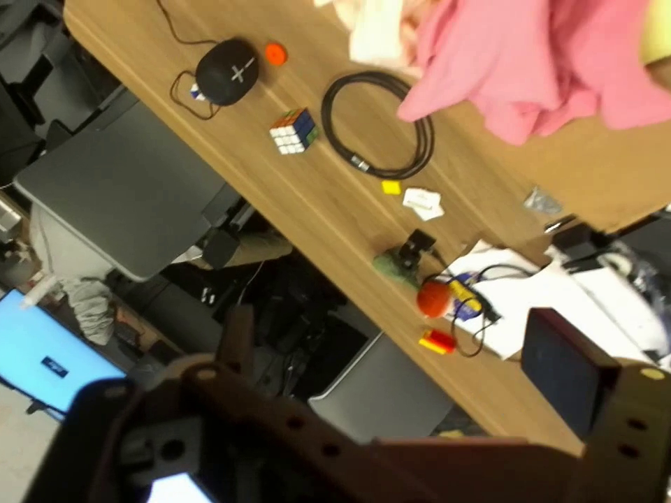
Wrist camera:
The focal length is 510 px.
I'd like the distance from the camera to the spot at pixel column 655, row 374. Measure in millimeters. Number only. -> 122
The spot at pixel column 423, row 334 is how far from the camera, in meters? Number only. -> 1.339
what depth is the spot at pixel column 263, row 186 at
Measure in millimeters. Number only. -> 1201
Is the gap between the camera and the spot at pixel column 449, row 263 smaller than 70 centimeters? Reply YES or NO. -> NO
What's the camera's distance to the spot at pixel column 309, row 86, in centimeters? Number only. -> 92.5
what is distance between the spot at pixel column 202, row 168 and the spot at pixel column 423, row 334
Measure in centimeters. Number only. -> 84.0
